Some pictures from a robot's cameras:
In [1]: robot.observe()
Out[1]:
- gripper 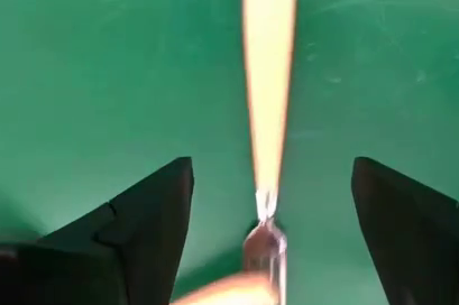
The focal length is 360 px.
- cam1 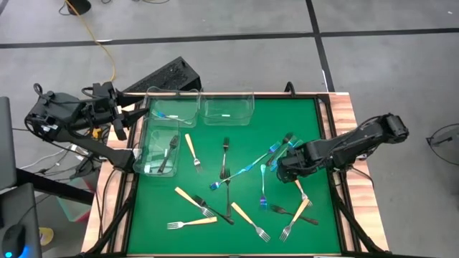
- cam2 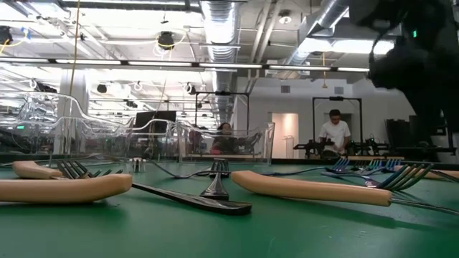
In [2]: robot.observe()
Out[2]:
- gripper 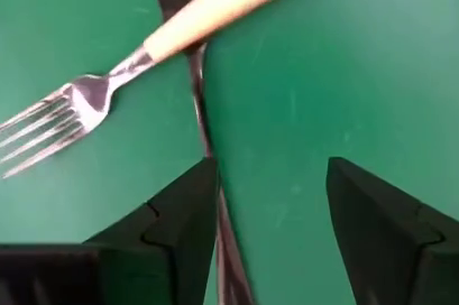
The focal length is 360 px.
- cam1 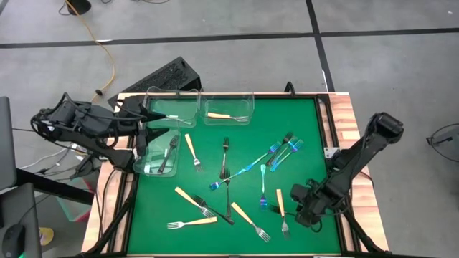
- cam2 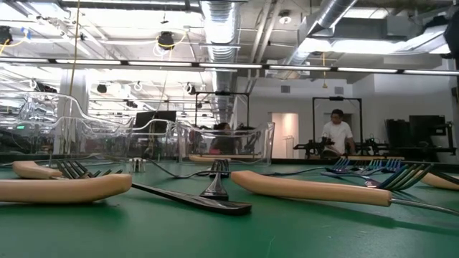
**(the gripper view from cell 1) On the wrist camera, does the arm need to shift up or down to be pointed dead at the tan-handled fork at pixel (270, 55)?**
up

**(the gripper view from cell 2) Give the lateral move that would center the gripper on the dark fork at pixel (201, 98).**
left 0.026 m

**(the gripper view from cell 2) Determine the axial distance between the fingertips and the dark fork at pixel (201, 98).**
0.056 m

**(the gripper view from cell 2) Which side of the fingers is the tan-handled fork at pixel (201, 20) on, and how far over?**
left 0.025 m

